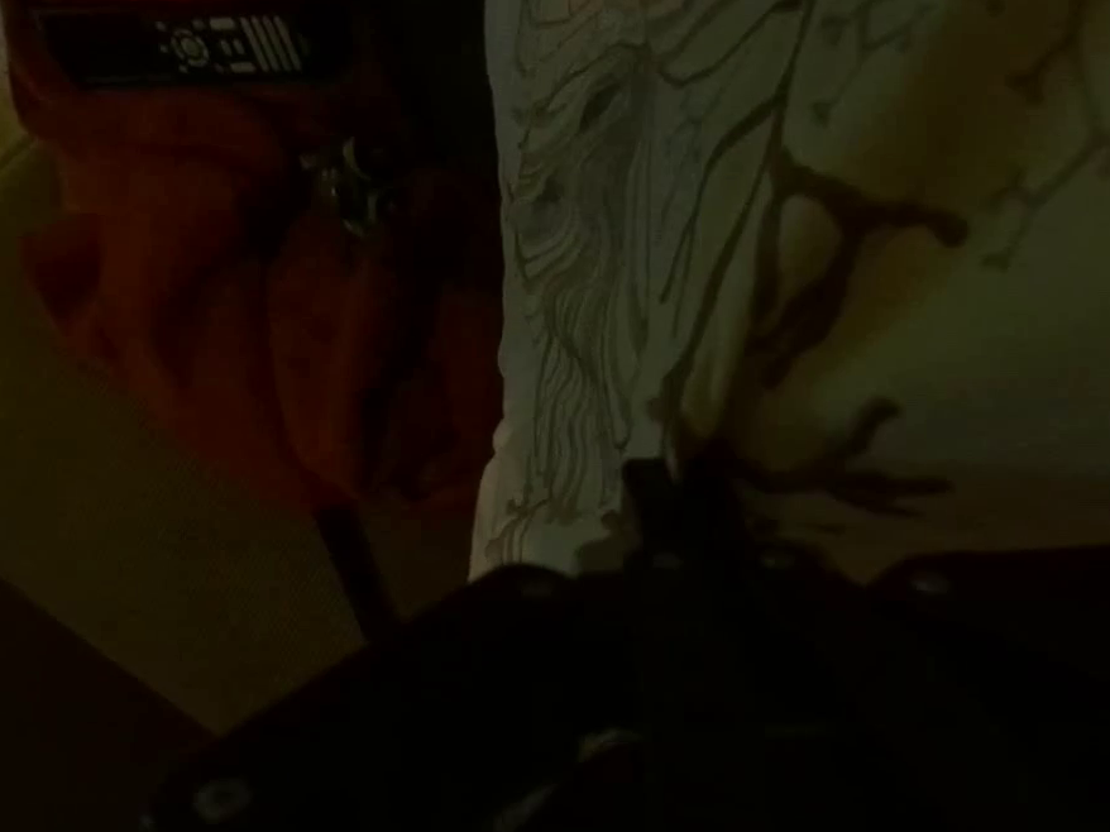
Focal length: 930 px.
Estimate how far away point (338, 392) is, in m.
0.63
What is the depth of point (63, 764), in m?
1.15
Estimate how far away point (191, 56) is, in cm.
62.6
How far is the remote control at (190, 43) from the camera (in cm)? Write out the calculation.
Real size ≈ 4.7 cm
Endpoints: (190, 16), (191, 85)
Size in the image = sqrt((191 - 190)^2 + (85 - 16)^2) = 69 px
Depth = focal length * real size / size in the image = 930 * 4.7 / 69 = 63.3 cm
